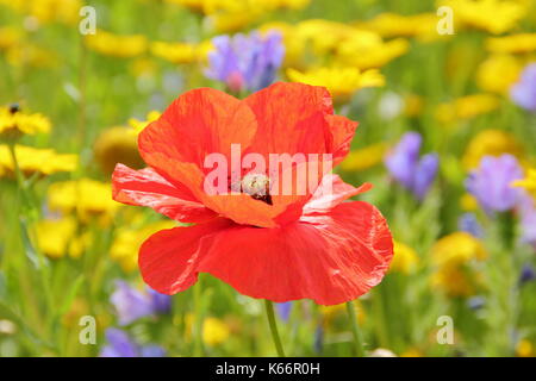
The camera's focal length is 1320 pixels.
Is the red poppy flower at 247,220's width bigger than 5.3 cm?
Yes
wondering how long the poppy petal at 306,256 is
Estimated 5.3 cm.
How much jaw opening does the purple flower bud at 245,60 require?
Approximately 3.2 cm.
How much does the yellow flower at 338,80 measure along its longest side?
Probably 3.9 cm.
